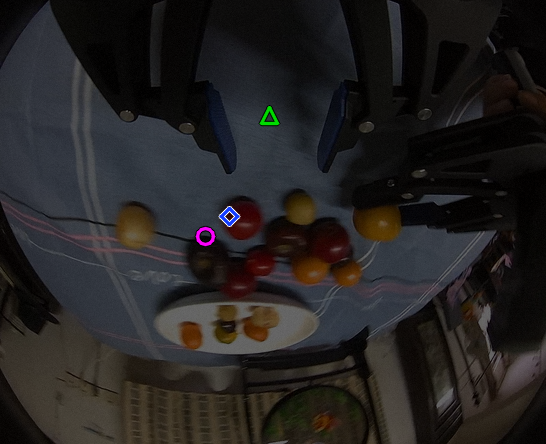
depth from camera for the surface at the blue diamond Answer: 158 mm
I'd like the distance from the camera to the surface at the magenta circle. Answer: 192 mm
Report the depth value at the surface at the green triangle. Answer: 128 mm
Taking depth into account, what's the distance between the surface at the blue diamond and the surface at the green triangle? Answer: 79 mm
